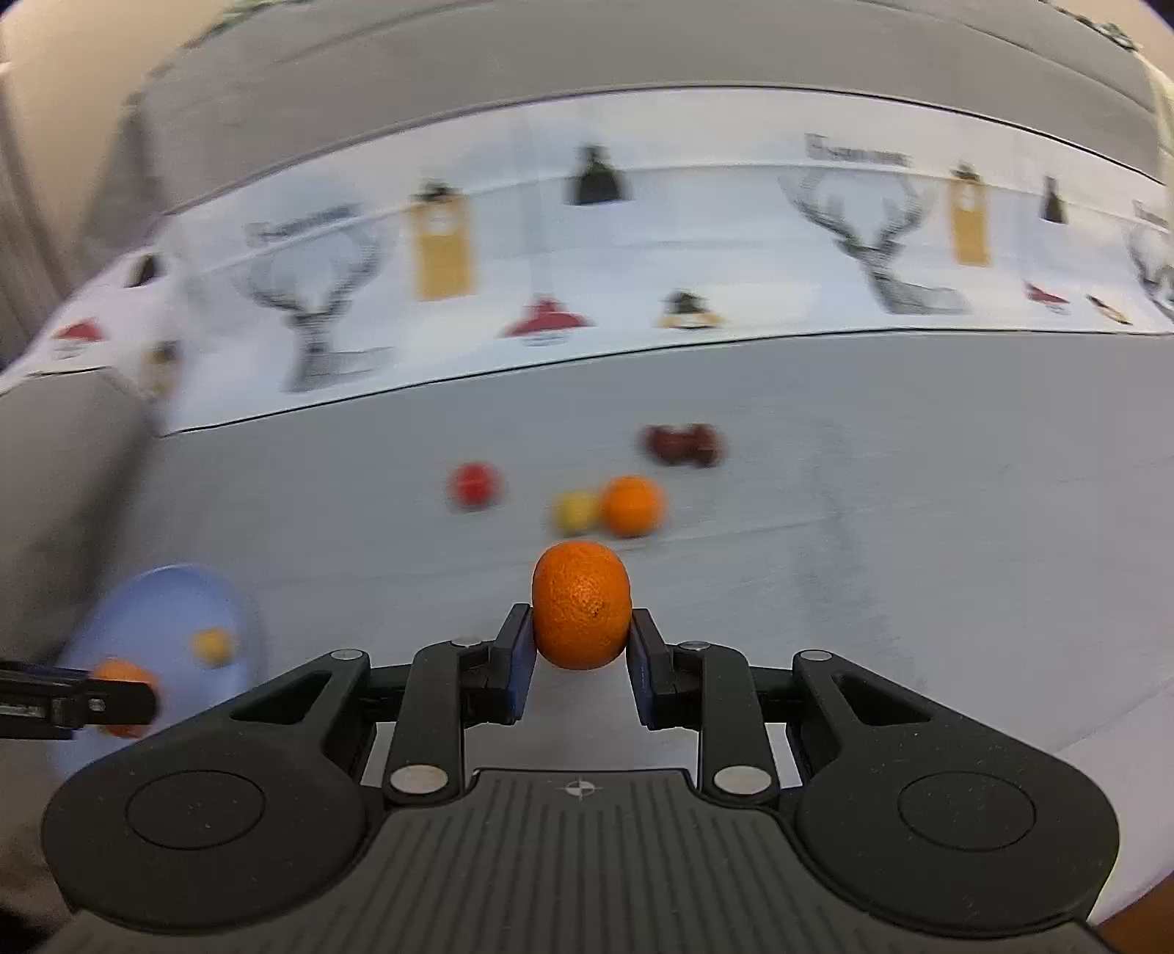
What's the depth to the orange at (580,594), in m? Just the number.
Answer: 0.128
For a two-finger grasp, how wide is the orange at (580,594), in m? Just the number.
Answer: 0.024
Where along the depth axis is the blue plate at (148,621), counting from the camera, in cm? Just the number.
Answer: 29.9
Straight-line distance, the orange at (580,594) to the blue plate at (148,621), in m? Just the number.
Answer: 0.367
